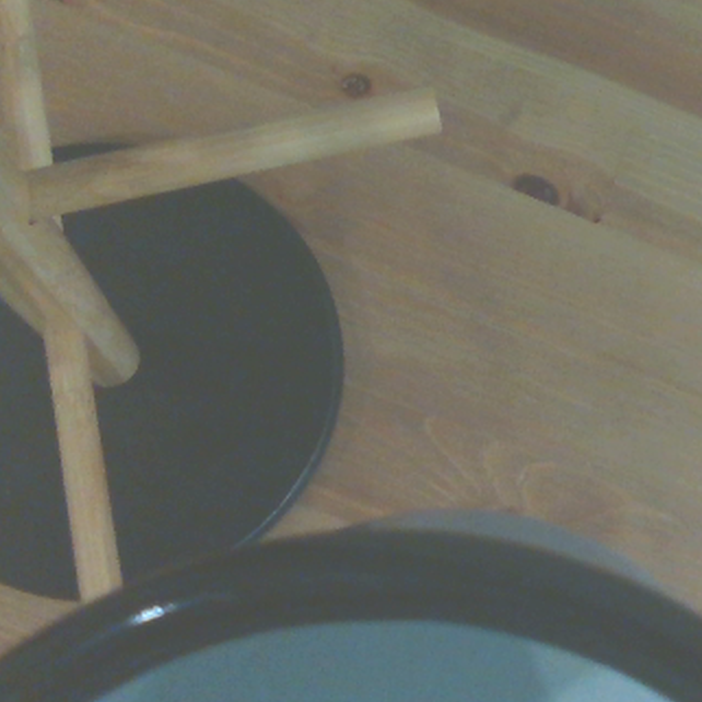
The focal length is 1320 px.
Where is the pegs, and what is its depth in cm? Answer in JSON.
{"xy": [226, 154], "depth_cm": 25.6}
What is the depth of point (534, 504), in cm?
48.8
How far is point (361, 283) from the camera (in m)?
0.493
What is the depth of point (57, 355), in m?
0.338
